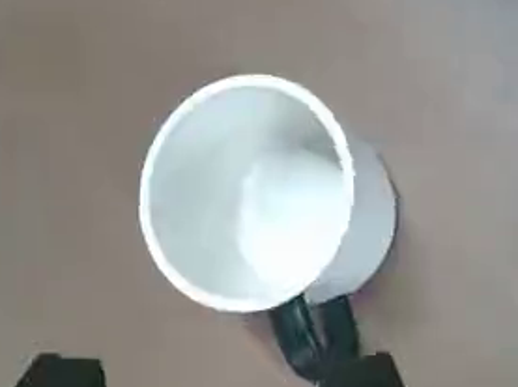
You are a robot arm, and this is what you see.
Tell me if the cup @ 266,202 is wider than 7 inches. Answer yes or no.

no

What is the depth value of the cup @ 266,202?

The range from the camera to the cup @ 266,202 is 14.8 inches.

